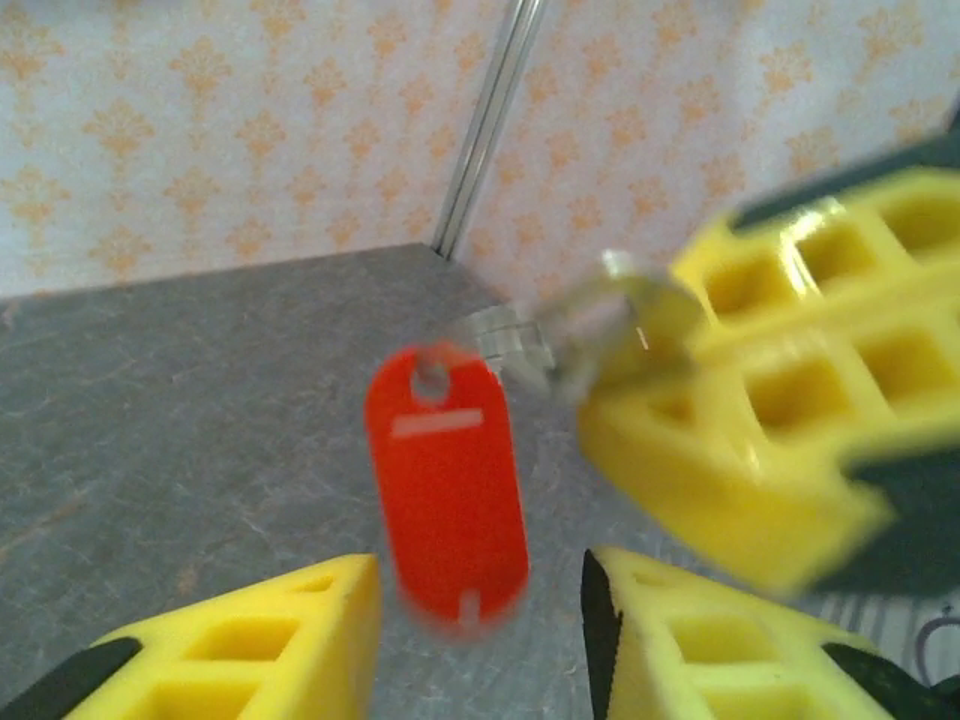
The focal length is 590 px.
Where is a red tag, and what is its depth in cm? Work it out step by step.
Pixel: (444, 465)
Opposite edges: (382, 499), (516, 476)
Size in the image = sqrt((516 - 382)^2 + (499 - 476)^2) = 136 px
True size: about 2.0 cm
Depth = focal length * true size / size in the image = 590 * 2.0 / 136 = 8.7 cm
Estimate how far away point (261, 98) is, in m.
0.612
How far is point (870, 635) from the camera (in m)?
0.573
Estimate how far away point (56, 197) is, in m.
0.527
